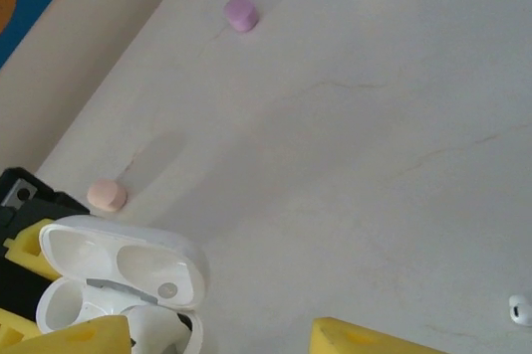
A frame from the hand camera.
### Would a gripper nudging the open case at (x=122, y=299) straight to the image's closest side edge push it left or right?
A. left
B. right
A. left

### To approach the white bud from its side facing away from the gripper, should you come in from the right or left, in the camera's view?
A. right
B. left
A. right

